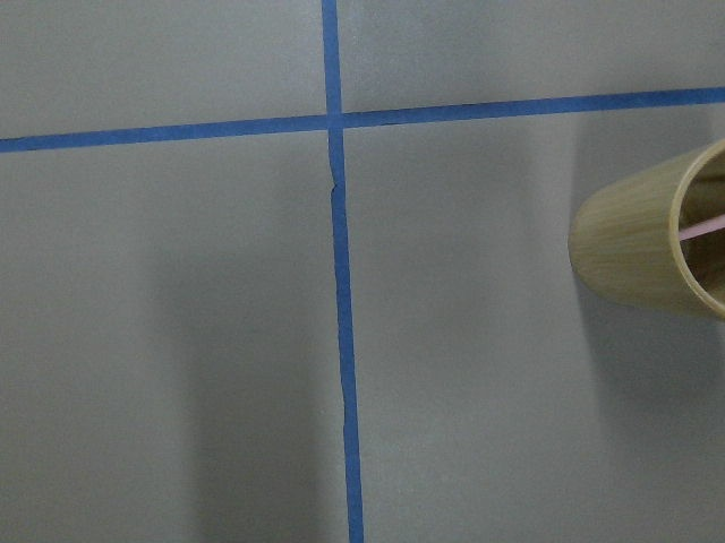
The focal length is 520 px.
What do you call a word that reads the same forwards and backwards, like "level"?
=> A word that reads the same in both directions is called a palindrome.
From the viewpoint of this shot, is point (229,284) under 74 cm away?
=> Yes.
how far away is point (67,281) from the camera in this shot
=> Approx. 36.2 cm.
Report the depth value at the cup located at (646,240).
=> Approx. 23.5 cm.
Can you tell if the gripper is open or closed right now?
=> No, the gripper isn't visible
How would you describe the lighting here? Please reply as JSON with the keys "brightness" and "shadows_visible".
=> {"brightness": "dim", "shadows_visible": true}
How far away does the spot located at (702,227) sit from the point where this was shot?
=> Approx. 26.2 cm.
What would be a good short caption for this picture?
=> Tan cup beside crossing blue lines
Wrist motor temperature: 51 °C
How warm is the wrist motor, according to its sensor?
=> 51 °C
